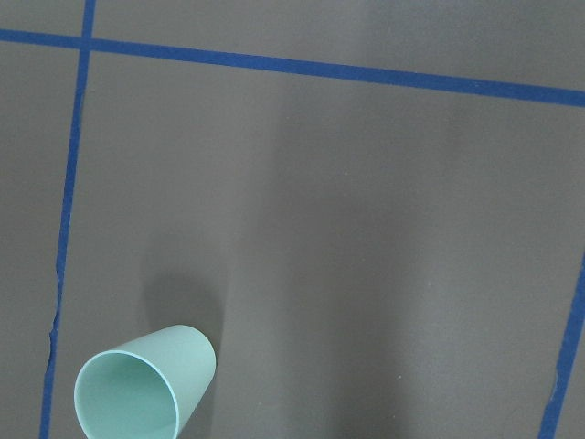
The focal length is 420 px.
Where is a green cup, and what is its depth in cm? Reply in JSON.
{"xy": [139, 390], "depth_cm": 32.0}
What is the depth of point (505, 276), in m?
0.29
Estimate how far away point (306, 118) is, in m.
0.31
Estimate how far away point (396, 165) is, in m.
0.30
